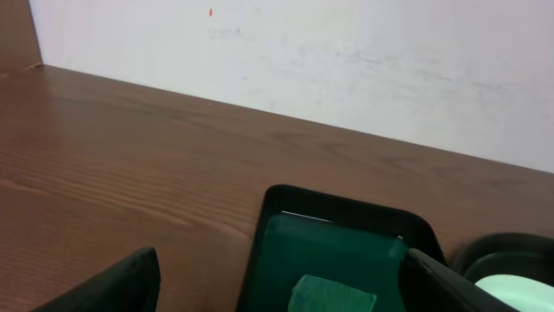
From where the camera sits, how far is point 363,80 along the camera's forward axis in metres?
0.547

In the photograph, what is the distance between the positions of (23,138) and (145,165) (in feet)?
0.570

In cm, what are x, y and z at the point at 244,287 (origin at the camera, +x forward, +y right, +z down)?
(24.8, -2.7, 11.0)

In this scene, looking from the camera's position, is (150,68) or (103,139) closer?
(103,139)

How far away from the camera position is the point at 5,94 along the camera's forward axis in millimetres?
497

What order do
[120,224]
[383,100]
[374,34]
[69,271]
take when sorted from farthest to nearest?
[383,100] > [374,34] > [120,224] > [69,271]

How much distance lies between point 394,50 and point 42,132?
56.6cm

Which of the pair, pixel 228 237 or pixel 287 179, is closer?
pixel 228 237

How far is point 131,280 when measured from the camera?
7.9cm

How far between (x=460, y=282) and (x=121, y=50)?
0.673 meters

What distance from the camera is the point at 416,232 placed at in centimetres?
33.0

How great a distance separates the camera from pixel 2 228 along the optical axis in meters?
0.277

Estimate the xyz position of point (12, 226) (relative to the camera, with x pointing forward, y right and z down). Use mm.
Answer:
(282, -251, 67)

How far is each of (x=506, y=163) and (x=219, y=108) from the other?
1.954 ft

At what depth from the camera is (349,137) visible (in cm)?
57.9

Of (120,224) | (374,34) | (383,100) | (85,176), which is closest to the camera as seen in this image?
(120,224)

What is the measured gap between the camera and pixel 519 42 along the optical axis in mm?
491

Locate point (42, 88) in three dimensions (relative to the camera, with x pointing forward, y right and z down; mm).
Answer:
(539, -424, -122)

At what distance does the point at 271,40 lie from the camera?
1.757 feet

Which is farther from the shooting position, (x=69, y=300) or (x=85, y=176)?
(x=85, y=176)

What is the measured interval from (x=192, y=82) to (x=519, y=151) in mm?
671

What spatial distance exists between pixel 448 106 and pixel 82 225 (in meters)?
0.600

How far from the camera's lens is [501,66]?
0.510 metres
